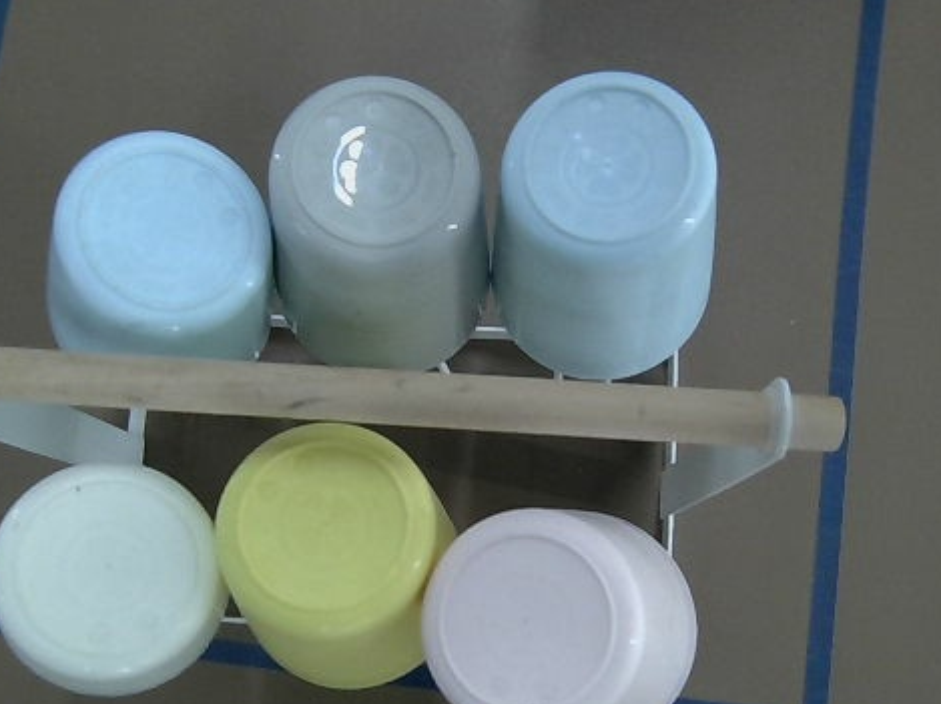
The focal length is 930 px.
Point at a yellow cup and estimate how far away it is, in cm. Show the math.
Position in the image: (336, 530)
Opposite edges: (218, 525), (428, 578)
Size in pixels = √((428 - 218)² + (578 - 525)²) = 217 px
Real size ≈ 5.5 cm
Distance from the camera = focal length · real size / size in pixels = 930 · 5.5 / 217 = 23.6 cm
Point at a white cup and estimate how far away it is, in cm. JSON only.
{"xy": [558, 610], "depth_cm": 22.6}
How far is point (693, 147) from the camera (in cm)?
24.4
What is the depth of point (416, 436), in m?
0.397
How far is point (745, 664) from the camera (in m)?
0.380
